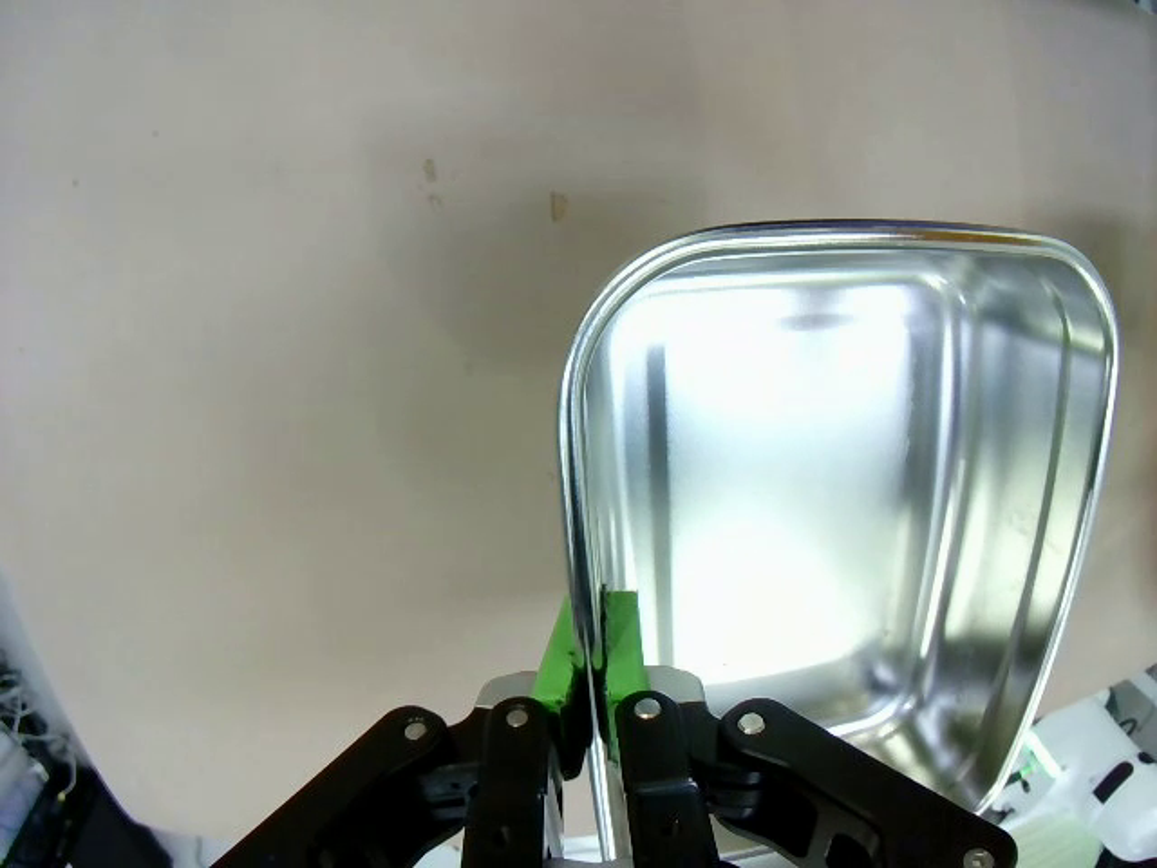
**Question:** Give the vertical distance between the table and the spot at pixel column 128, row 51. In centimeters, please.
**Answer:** 0.0

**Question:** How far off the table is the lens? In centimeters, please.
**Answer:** 29.9

